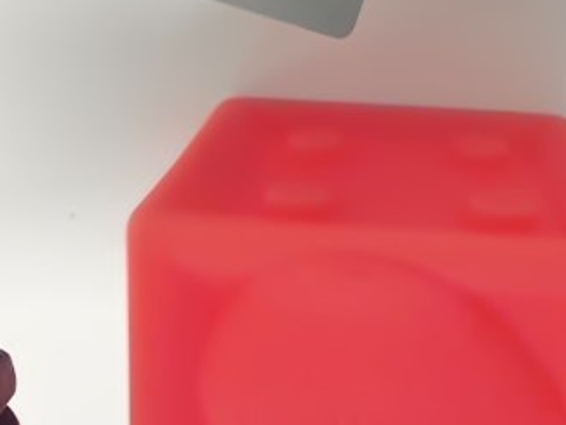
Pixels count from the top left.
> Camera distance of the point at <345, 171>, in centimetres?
10.7 cm.
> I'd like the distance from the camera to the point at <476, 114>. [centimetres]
13.2 cm.
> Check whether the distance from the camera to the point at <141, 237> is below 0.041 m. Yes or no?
No.
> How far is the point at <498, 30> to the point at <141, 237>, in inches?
2.6 in.
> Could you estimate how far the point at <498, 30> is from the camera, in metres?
0.127 m.
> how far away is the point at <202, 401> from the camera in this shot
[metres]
0.098 m.
